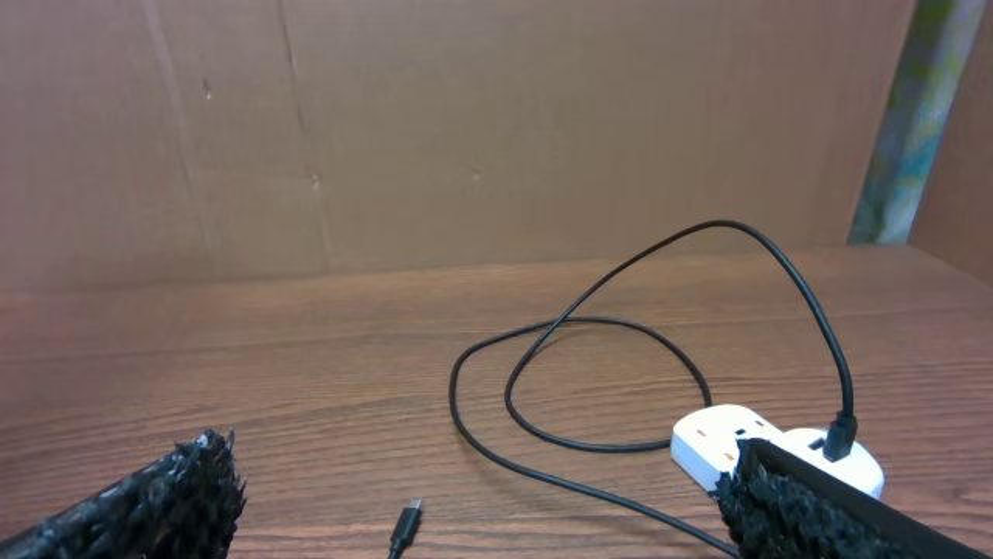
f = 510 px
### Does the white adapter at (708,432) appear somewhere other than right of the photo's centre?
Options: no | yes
no

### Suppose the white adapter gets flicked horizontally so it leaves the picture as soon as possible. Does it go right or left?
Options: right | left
right

